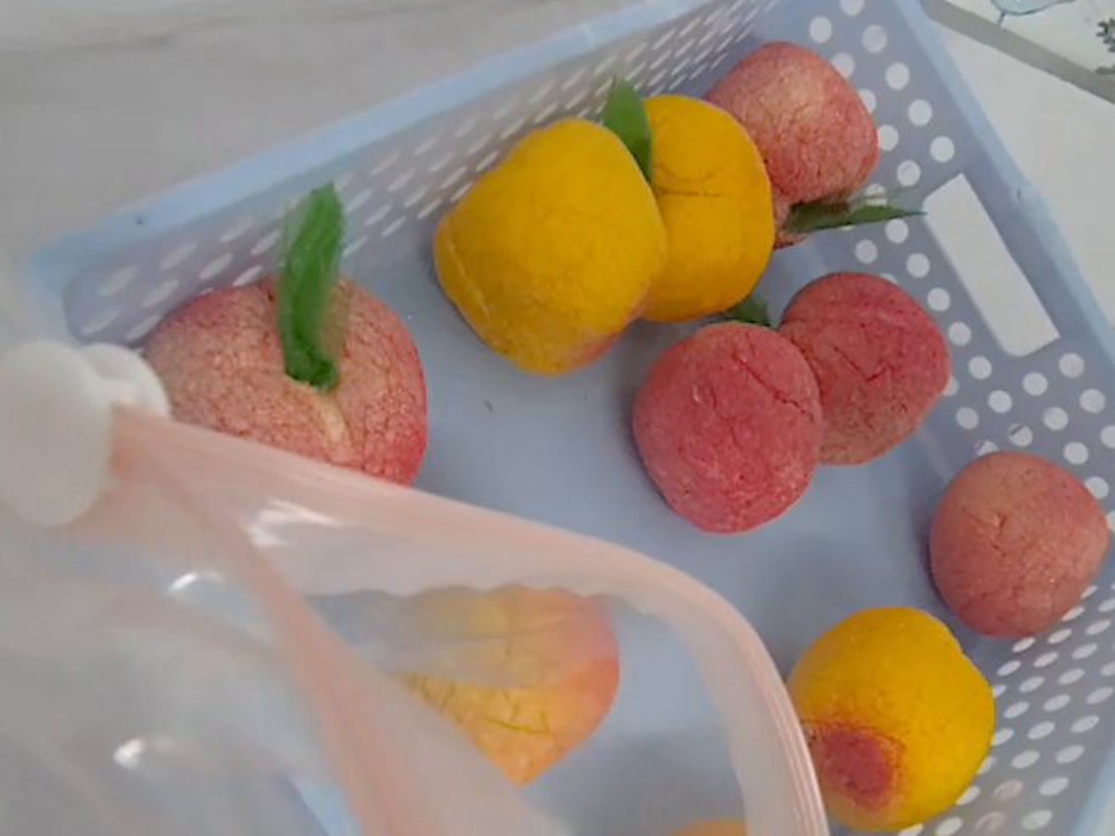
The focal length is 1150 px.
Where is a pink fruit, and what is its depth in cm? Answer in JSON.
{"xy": [874, 349], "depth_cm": 37.1}
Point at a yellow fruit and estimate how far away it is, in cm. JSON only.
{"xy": [884, 689], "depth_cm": 33.3}
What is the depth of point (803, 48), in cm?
38.2
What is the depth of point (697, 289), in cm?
35.0
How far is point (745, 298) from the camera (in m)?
0.39
